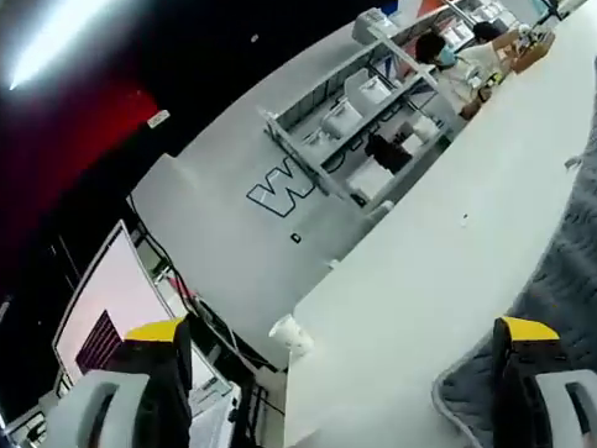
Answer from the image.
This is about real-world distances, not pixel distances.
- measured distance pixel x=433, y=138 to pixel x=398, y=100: 0.89 metres.
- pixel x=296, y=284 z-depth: 2.57 metres.
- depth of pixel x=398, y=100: 2.64 metres.
